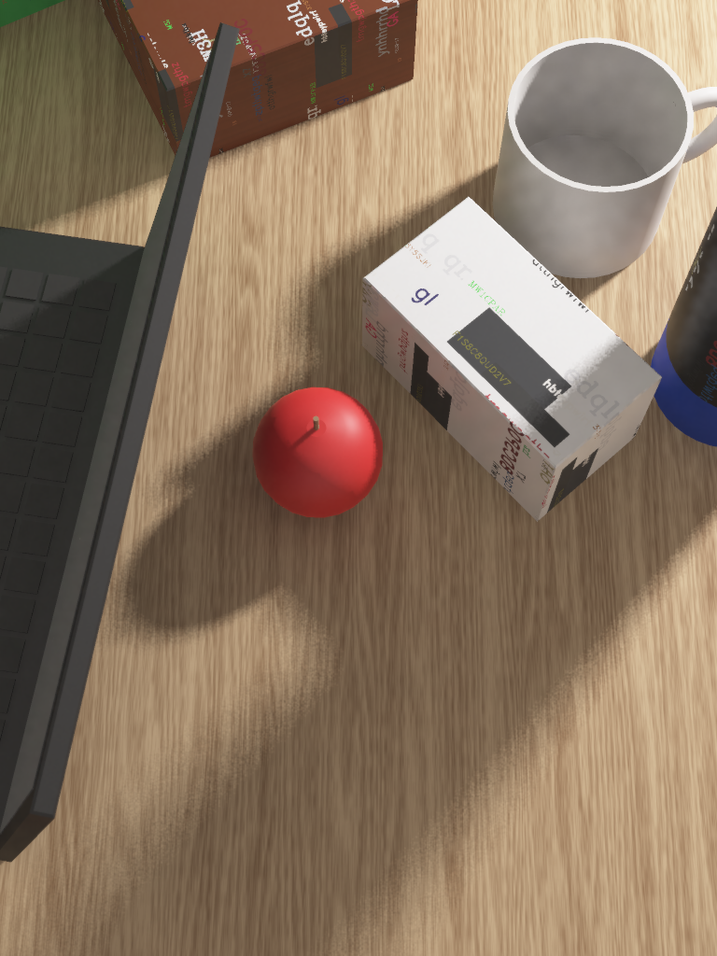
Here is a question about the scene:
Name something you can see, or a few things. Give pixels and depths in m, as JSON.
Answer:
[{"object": "box", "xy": [504, 357], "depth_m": 0.648}]

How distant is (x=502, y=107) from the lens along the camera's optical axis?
0.783m

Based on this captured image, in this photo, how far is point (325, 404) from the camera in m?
0.654

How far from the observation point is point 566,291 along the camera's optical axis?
0.661 meters

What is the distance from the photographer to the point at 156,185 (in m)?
0.763

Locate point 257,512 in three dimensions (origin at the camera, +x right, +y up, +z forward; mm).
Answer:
(-49, -17, 693)

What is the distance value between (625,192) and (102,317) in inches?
10.46

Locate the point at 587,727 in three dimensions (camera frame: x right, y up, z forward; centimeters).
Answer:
(10.5, -11.5, 65.4)

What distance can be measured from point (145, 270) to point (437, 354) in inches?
5.43

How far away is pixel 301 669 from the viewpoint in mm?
664

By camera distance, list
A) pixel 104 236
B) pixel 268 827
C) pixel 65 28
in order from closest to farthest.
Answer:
pixel 268 827
pixel 104 236
pixel 65 28

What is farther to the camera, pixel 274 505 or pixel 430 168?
pixel 430 168

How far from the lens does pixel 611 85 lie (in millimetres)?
728

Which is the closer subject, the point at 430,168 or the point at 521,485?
the point at 521,485

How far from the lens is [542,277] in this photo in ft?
2.177

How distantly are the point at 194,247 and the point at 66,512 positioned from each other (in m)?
0.163

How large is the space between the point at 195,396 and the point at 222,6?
20.0 centimetres

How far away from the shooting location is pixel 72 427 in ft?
2.282
